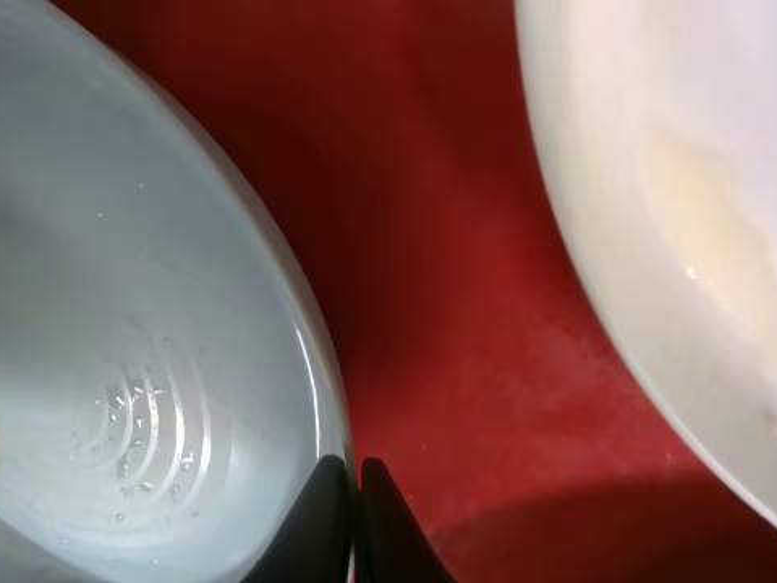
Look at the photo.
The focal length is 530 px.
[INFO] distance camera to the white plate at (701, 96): 2.7 inches
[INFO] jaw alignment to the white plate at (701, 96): 1.8 inches to the right, 2.6 inches up
